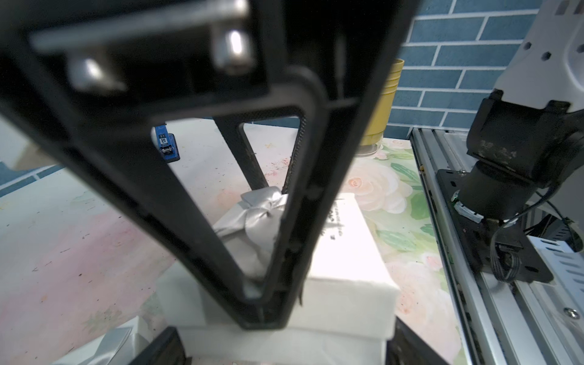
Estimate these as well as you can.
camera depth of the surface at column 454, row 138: 469 mm
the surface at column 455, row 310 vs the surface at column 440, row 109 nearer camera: The surface at column 455, row 310
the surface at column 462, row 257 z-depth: 244 mm
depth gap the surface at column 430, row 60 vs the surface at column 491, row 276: 223 mm
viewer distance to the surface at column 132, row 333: 184 mm
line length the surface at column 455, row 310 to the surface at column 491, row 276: 64 mm
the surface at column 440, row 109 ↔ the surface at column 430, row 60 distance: 110 mm
